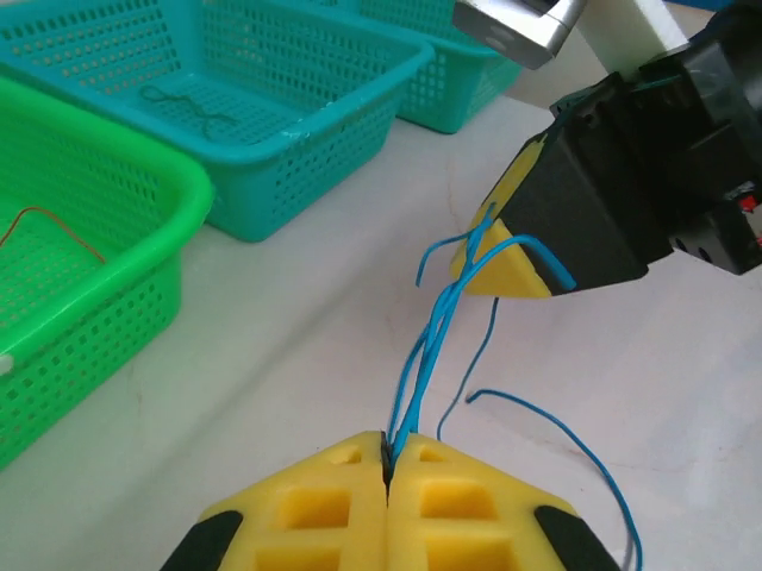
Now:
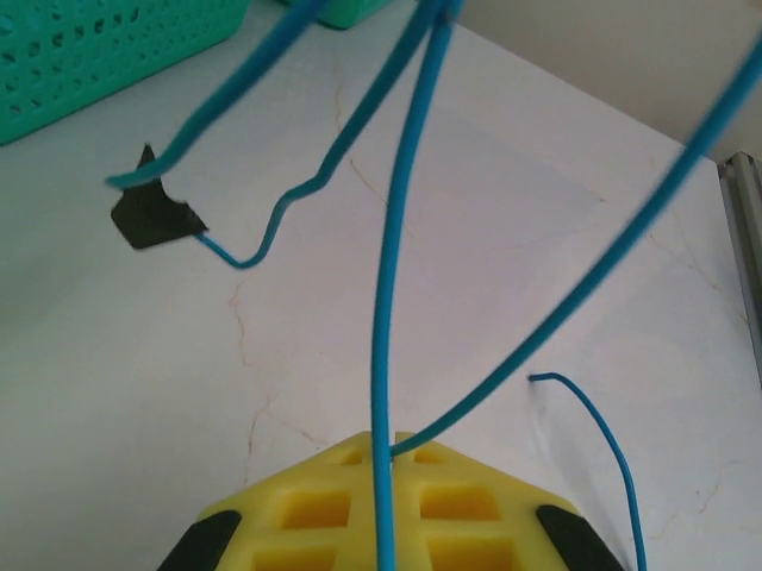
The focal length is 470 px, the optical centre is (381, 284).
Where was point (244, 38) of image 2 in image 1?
[384, 151]
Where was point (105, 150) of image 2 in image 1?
[306, 234]
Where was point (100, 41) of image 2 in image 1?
[305, 172]
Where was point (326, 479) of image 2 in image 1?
on the gripper
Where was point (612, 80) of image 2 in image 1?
hidden
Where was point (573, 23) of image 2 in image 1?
hidden
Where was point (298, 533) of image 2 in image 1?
on the gripper
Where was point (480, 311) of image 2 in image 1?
[546, 328]
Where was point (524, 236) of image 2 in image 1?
hidden
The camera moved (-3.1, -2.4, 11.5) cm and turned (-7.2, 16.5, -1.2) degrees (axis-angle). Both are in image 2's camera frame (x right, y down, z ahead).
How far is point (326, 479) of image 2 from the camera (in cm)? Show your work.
Same point in image 1: it moves with the camera, so can't triangulate
Depth ≈ 7.3 cm
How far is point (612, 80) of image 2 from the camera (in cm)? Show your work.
Same point in image 1: hidden, so can't triangulate
Depth ≈ 50.6 cm
